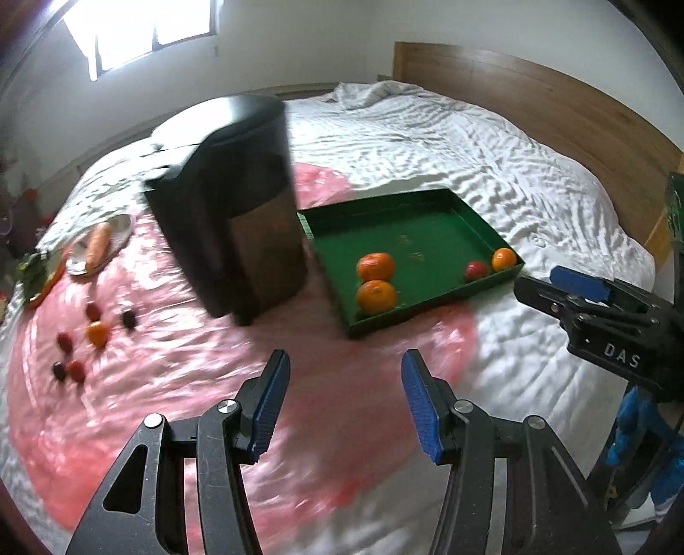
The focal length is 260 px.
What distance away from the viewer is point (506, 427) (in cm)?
6.4

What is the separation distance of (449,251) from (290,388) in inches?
12.20

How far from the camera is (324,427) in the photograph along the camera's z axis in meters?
0.200

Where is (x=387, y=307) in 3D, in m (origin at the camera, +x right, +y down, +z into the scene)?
(0.048, 0.022, 0.289)

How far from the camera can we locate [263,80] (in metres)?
1.377

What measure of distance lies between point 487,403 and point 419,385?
0.177 meters

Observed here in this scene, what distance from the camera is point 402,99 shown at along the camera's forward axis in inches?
37.61

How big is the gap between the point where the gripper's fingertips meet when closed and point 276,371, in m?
0.043

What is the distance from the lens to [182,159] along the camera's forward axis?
0.126m

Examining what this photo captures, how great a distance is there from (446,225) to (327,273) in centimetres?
25.9

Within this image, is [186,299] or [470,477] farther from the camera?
[186,299]

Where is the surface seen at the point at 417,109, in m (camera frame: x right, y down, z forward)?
(0.315, -0.765, 0.905)

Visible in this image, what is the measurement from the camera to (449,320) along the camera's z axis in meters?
0.290

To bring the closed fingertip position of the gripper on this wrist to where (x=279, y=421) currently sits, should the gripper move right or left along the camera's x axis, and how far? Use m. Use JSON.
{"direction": "left", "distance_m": 0.056}

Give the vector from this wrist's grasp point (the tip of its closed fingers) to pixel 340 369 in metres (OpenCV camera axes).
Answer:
(-0.002, 0.046, 0.119)

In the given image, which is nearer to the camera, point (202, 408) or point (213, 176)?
point (213, 176)

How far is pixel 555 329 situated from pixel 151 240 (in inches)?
25.64

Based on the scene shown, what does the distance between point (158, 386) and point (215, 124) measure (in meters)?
0.260

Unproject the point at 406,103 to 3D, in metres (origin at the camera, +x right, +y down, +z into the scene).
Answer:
(0.281, -0.824, 0.934)

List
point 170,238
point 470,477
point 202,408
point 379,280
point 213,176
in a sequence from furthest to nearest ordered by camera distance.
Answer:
point 379,280
point 202,408
point 213,176
point 170,238
point 470,477

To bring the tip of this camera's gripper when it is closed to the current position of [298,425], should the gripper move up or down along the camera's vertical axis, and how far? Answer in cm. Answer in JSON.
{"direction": "down", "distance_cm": 8.4}

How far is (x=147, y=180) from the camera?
0.377ft

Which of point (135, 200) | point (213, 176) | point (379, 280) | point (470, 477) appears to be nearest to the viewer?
point (470, 477)

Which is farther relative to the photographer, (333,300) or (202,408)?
(333,300)

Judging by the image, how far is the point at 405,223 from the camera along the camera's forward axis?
1.414ft

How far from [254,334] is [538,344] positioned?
0.349 metres

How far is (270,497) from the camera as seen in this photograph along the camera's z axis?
6.05 inches
